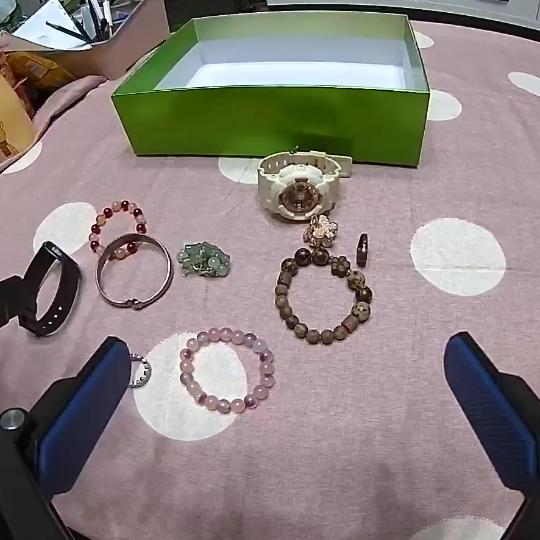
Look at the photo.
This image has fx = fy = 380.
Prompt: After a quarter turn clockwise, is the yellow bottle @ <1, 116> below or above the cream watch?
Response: above

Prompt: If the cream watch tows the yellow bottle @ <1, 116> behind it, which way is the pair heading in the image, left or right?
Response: right

